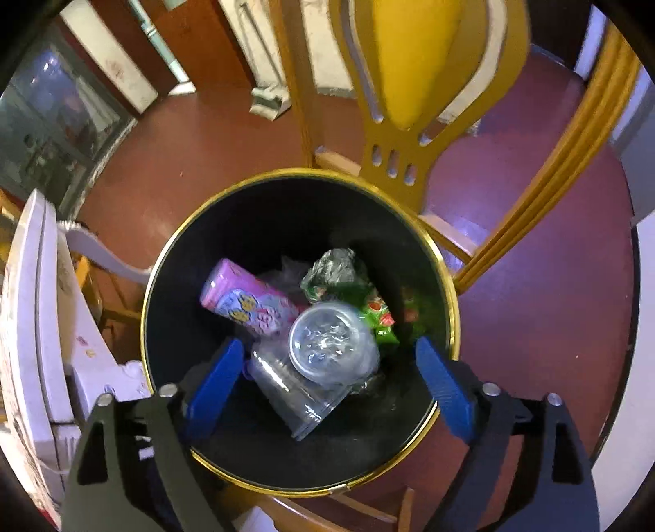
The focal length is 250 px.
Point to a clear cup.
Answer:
[327,341]

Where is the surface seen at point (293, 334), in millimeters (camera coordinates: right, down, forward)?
(-30, 53, 198)

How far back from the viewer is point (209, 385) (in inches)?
3.14

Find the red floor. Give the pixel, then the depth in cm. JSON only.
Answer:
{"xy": [196, 135], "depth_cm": 129.4}

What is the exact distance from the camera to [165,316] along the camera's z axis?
18.7cm

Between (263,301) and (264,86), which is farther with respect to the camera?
(264,86)

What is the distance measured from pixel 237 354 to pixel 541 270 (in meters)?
1.037

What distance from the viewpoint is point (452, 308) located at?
13.3 centimetres

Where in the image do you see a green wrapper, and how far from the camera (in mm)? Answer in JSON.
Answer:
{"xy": [377, 315], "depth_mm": 266}

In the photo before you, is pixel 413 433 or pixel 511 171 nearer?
pixel 413 433

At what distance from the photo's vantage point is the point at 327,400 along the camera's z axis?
19.9 centimetres

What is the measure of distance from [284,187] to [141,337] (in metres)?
0.176

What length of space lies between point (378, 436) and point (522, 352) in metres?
0.816

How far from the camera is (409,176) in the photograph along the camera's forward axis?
32.9 centimetres

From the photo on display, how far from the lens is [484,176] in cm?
86.0

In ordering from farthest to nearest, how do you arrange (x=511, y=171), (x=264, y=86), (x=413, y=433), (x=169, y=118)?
1. (x=169, y=118)
2. (x=264, y=86)
3. (x=511, y=171)
4. (x=413, y=433)

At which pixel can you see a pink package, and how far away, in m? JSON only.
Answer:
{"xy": [242, 303], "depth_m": 0.218}

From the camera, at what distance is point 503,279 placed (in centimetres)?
73.2

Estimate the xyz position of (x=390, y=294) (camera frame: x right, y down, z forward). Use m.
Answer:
(0.061, 0.025, 0.251)

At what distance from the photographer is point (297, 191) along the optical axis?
0.201 m

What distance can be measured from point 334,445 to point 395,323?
0.140m
